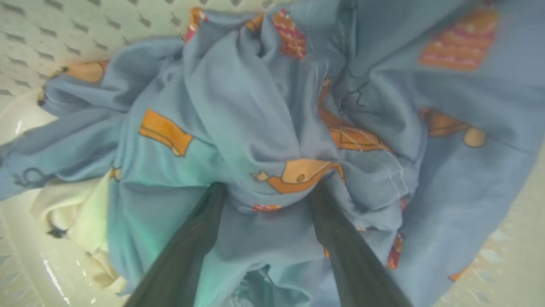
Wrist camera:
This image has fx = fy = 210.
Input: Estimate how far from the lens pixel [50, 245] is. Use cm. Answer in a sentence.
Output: From where the picture was taken, pixel [50, 245] is about 12.4 centimeters away.
